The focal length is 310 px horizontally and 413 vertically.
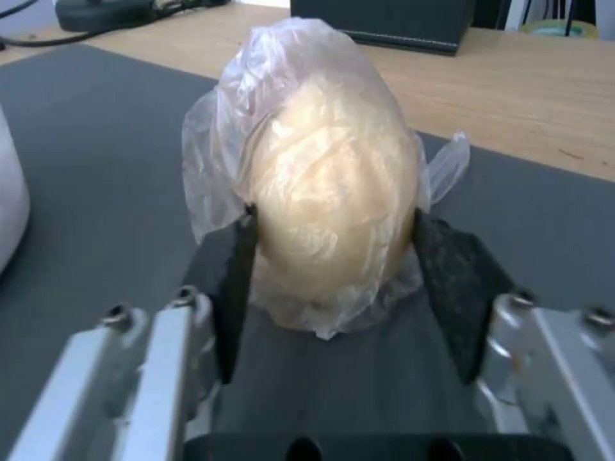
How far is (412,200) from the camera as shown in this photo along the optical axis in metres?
0.12

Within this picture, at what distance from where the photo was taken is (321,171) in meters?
0.11

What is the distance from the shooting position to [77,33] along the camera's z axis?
1.502 ft

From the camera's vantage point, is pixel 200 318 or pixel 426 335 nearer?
pixel 200 318

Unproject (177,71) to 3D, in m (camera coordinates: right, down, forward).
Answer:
(-0.126, -0.119, 0.303)

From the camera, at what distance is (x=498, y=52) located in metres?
0.31

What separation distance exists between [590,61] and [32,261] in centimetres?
43.3

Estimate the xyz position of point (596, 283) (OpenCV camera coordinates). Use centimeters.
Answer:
(11.8, 1.5, 12.5)

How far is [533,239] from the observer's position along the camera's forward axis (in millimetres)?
142

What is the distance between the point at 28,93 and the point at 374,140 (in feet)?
1.13

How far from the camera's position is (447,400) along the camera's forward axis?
0.336ft

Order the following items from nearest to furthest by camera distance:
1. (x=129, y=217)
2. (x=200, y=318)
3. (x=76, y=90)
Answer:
1. (x=200, y=318)
2. (x=129, y=217)
3. (x=76, y=90)

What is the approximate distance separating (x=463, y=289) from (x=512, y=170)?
122 millimetres

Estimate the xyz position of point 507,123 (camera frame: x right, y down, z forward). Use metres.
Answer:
(0.138, -0.057, 0.214)

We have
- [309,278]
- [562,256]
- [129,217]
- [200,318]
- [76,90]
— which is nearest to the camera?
[200,318]

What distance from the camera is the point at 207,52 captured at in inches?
13.45

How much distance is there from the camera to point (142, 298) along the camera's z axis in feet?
0.43

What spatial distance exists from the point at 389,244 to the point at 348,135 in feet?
0.10

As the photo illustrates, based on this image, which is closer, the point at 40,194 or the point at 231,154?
the point at 231,154

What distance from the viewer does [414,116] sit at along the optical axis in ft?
0.77

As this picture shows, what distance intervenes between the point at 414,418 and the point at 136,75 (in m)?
0.33

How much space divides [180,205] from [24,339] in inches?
2.99

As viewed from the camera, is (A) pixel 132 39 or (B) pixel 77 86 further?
(A) pixel 132 39
